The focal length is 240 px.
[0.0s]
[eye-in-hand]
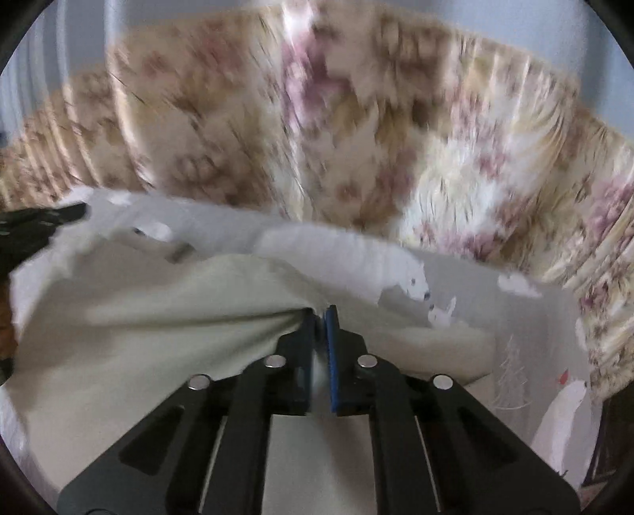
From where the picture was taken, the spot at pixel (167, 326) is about 13 cm away.
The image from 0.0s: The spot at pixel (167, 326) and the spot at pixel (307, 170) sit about 24 cm from each other.
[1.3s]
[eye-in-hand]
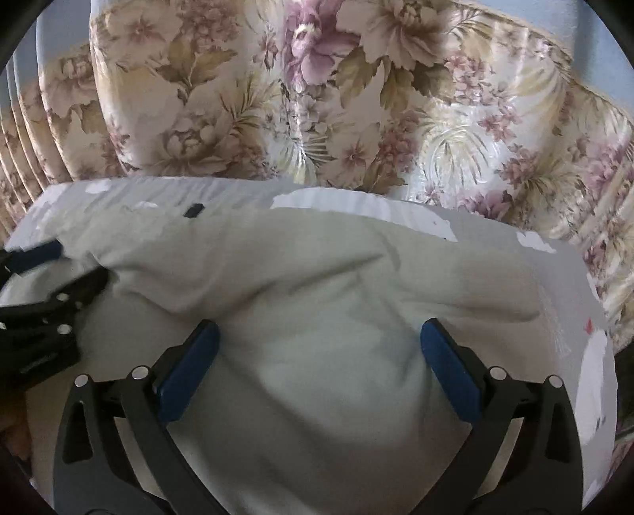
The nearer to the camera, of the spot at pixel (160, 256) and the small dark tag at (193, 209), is the spot at pixel (160, 256).
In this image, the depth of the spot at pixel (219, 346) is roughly 10 cm.
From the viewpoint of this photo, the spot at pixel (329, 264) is 12 cm away.
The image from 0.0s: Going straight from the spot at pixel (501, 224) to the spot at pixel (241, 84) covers 40 cm.
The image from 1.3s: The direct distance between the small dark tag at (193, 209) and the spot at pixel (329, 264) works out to 10 cm.
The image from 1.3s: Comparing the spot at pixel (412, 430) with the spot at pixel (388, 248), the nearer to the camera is the spot at pixel (412, 430).
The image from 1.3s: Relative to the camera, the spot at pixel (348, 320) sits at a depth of 11 cm.
